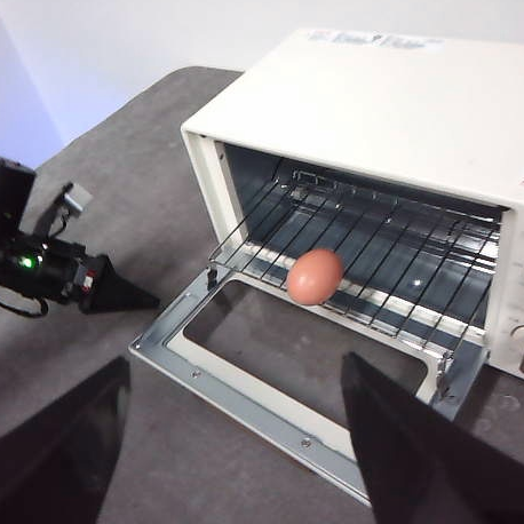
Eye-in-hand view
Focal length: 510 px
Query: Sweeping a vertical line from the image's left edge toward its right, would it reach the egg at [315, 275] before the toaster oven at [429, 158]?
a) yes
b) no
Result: a)
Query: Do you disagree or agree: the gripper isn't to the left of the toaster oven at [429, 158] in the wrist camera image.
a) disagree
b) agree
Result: a)
